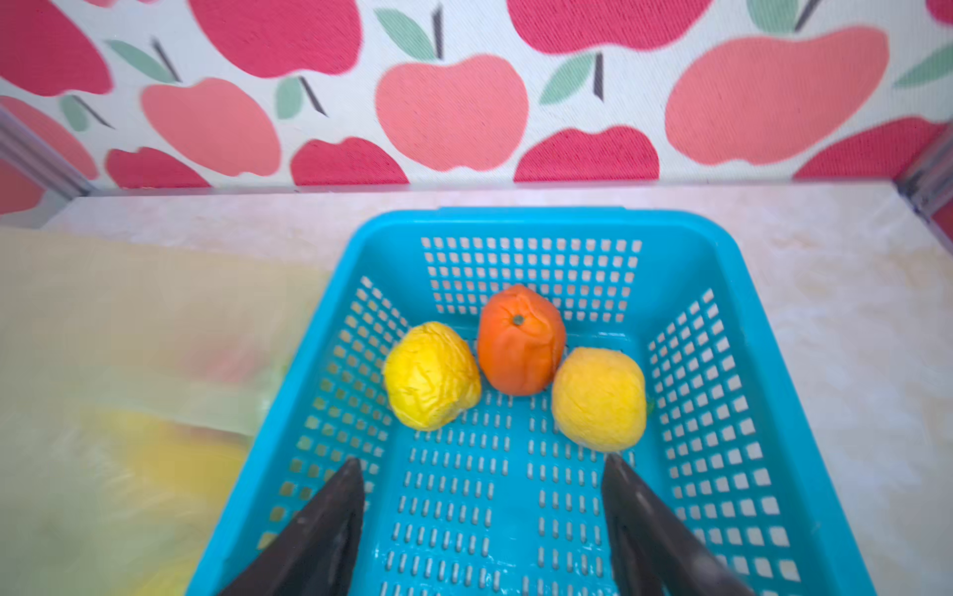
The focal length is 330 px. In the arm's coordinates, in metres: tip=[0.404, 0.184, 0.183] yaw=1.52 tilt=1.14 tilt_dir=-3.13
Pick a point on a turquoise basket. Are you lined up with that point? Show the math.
Turquoise basket: at (484, 514)
Where the gripper would land, going straight down: (513, 525)
Gap right in the picture ≈ -0.019 m
Gap up in the picture ≈ 0.006 m
Picture right, in the arm's axes = (cos(yaw), sin(yaw)) = (cos(1.52), sin(1.52)) = (0.051, 0.999)
Picture up, in the arm's axes = (-sin(yaw), cos(yaw)) = (-0.999, 0.051)
Move = gap right × picture right + gap up × picture up = -0.019 × (0.051, 0.999) + 0.006 × (-0.999, 0.051) = (-0.007, -0.019) m
Goal = tip + move = (0.404, 0.184) + (-0.007, -0.019) = (0.397, 0.165) m
Length of the move = √((-0.007)² + (-0.019)²) = 0.02025 m
Lined up (within 0.02 m)? 0.02025 ≥ 0.02, so no
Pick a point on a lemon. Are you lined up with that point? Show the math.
Lemon: at (432, 373)
Where the gripper would land, going straight down: (513, 525)
Gap right in the picture ≈ -0.046 m
Gap up in the picture ≈ 0.077 m
Picture right, in the arm's axes = (cos(yaw), sin(yaw)) = (cos(1.52), sin(1.52)) = (0.051, 0.999)
Picture up, in the arm's axes = (-sin(yaw), cos(yaw)) = (-0.999, 0.051)
Move = gap right × picture right + gap up × picture up = -0.046 × (0.051, 0.999) + 0.077 × (-0.999, 0.051) = (-0.079, -0.042) m
Goal = tip + move = (0.404, 0.184) + (-0.079, -0.042) = (0.325, 0.142) m
Length of the move = √((-0.079)² + (-0.042)²) = 0.089 m
Lined up (within 0.02 m)? 0.089 ≥ 0.02, so no
